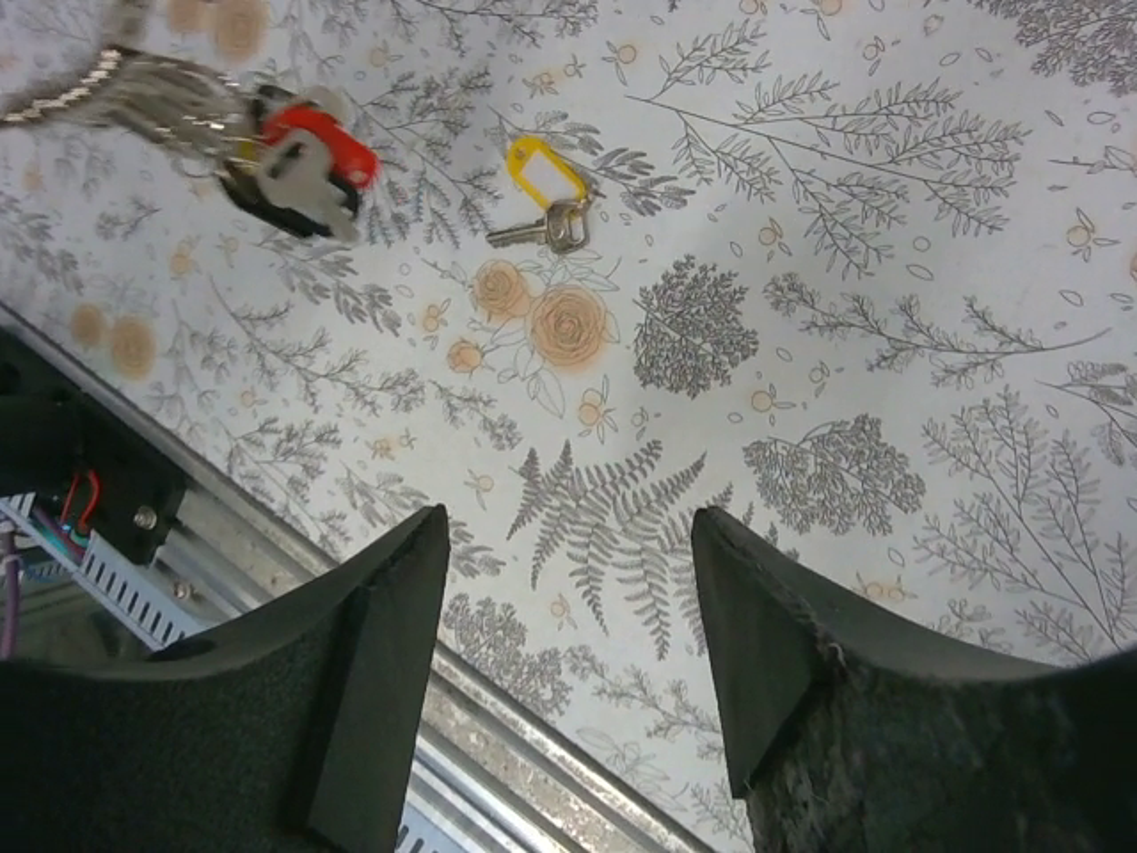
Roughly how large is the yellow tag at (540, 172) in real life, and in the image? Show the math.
Real span ≈ 3.8 cm
Opposite edges: (514, 145), (567, 200)
Span in the image = √((567 - 514)² + (200 - 145)²) = 76 px
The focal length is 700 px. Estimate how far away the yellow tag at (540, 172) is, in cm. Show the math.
Depth = focal length × real span / span in the image = 700 × 3.8 / 76 = 35.0 cm
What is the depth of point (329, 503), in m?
0.392
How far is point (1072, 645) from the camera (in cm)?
27.9
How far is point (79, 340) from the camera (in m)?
0.447
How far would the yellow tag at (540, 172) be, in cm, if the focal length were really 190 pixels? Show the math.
Depth = focal length × real span / span in the image = 190 × 3.8 / 76 = 9.5 cm
